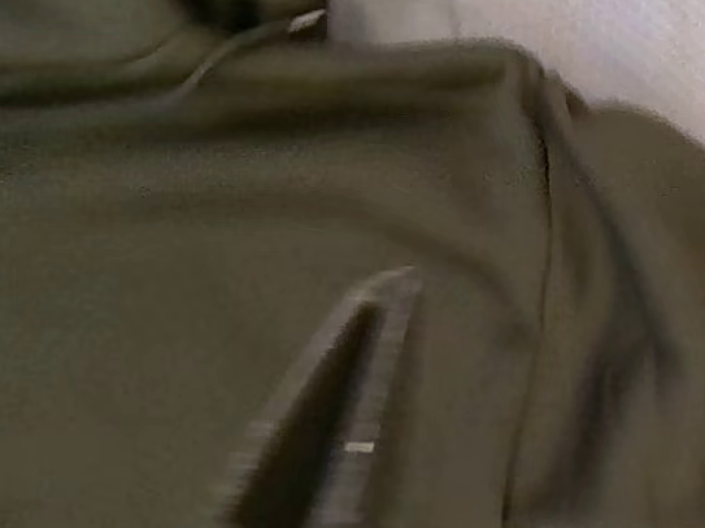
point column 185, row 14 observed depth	0.412 metres
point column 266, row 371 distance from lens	0.409 metres
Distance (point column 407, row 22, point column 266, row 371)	0.197 metres
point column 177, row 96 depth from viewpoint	0.424 metres
